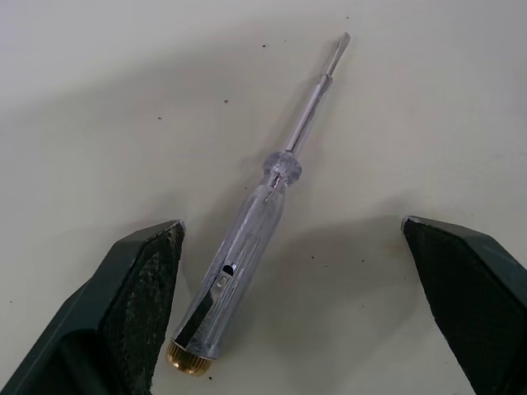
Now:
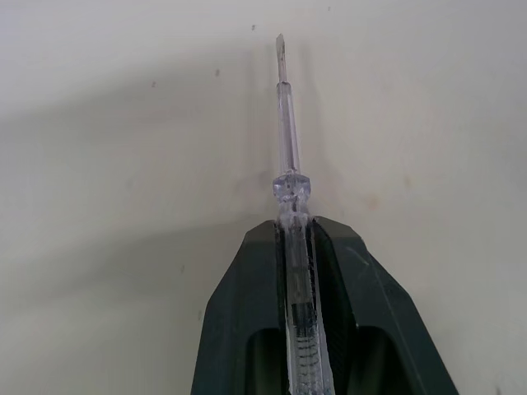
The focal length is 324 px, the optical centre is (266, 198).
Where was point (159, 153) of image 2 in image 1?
[167, 186]
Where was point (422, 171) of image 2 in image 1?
[448, 200]
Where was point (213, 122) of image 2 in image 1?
[222, 150]
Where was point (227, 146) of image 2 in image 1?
[236, 177]
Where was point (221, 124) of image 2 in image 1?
[229, 152]
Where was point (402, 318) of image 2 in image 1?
on the gripper
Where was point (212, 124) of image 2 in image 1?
[221, 153]
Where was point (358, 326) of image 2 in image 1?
on the gripper
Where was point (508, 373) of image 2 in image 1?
out of view
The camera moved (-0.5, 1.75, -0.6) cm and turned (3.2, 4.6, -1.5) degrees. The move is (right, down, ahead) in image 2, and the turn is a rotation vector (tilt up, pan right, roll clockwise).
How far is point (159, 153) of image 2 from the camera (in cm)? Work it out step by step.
Same point in image 1: (167, 186)
Lens distortion: small
Corrected for the turn = (167, 186) rotated by (-3.2, -4.6, 1.5) degrees = (138, 201)
Disparity in y = 201 - 153 = 48 px
Pixels from centre = 201 - 198 = 3 px
Depth = (focal length * move down - pixels from centre * move ahead) / disparity = (324 * 1.75 - 3 * (-0.6)) / 48 = (567 - (-1.8)) / 48 = 568.8 / 48 = 11.8 cm
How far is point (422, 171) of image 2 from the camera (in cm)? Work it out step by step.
Same point in image 1: (448, 200)
Lens distortion: small
Corrected for the turn = (448, 200) rotated by (-3.2, -4.6, 1.5) degrees = (415, 222)
Disparity in y = 222 - 171 = 51 px
Pixels from centre = 222 - 198 = 24 px
Depth = (focal length * move down - pixels from centre * move ahead) / disparity = (324 * 1.75 - 24 * (-0.6)) / 51 = (567 - (-14.4)) / 51 = 581.4 / 51 = 11.4 cm
